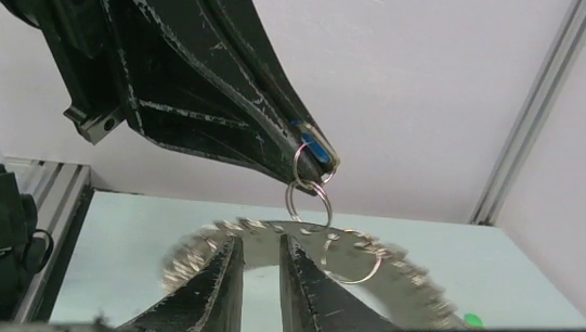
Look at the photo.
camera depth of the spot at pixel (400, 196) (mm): 871
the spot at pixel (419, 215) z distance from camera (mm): 898
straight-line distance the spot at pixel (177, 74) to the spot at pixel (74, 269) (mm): 443
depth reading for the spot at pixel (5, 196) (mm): 408
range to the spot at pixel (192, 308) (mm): 84
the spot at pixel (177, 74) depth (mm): 180
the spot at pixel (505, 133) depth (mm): 844
